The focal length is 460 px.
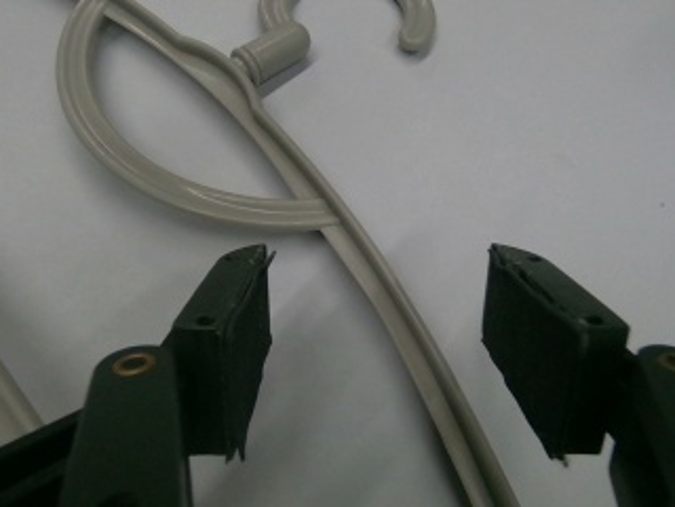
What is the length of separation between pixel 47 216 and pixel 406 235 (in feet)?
0.340

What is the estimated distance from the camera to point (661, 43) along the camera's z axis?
0.575ft

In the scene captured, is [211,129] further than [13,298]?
Yes

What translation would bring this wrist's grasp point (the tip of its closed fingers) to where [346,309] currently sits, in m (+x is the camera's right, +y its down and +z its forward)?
(-0.006, 0.008, 0.011)

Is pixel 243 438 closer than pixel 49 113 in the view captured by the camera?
Yes

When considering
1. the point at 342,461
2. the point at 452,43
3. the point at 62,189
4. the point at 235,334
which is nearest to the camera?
the point at 235,334

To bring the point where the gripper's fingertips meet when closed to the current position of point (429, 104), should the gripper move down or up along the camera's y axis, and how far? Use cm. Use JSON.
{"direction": "up", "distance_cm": 5.8}

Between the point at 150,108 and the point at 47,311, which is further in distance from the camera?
the point at 150,108

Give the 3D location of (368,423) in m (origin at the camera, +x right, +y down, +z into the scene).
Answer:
(0.007, 0.042, 0.113)

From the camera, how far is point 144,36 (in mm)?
151

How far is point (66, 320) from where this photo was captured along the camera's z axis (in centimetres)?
11.8

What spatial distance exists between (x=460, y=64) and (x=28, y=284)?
0.507 feet

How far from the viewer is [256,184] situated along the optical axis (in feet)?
0.452

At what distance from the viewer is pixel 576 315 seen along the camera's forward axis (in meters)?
0.070

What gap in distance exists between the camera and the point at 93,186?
13.4 cm

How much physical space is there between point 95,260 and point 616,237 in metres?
0.153

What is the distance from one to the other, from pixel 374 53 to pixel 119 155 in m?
0.094

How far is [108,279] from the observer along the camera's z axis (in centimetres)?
12.3

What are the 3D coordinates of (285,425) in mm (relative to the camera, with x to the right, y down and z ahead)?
(-13, 42, 111)

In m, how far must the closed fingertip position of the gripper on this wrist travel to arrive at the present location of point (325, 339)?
0.020

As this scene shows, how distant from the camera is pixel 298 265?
0.422 ft

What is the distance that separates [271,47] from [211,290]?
10.3cm

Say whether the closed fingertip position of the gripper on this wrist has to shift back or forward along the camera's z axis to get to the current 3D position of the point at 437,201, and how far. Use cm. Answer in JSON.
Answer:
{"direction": "forward", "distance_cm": 2.7}

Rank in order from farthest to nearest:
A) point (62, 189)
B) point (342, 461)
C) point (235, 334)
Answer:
point (62, 189), point (342, 461), point (235, 334)

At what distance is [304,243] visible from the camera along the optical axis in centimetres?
13.1

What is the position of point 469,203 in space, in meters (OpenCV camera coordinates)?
(0.040, -0.015, 0.141)
